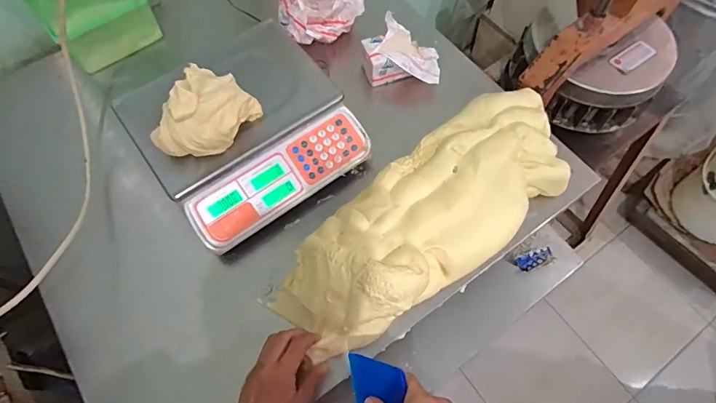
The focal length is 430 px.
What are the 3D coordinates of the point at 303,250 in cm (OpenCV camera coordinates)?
(-8.3, 7.6, 65.7)

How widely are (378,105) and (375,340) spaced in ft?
1.569

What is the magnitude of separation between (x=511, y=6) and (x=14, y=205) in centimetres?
177.8

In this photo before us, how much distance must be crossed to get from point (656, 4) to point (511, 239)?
1.889 feet

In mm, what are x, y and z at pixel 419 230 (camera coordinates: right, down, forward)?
(97, 45, 670)

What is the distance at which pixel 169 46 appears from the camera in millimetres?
903

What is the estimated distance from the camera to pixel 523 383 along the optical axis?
1427 millimetres

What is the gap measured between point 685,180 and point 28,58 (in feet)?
6.520

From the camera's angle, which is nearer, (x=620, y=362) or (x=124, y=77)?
(x=124, y=77)

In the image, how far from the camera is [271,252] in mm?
733

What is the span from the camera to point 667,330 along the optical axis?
1435 mm

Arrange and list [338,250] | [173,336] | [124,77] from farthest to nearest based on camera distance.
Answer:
[124,77] → [173,336] → [338,250]

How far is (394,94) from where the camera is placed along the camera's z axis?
0.894 meters

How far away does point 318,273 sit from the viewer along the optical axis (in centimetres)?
62.4

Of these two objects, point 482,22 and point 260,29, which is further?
point 482,22

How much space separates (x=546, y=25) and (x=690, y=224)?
109.7cm

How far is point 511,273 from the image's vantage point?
94.2 cm

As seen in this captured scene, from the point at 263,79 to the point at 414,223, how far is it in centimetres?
35.8

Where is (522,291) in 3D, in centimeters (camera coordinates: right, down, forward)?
(36.8, 20.1, 95.3)

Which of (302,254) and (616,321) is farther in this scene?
(616,321)

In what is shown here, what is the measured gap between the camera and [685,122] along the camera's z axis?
1.299m

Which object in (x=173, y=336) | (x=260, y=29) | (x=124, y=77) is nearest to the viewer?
(x=173, y=336)

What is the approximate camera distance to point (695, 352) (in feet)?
4.630
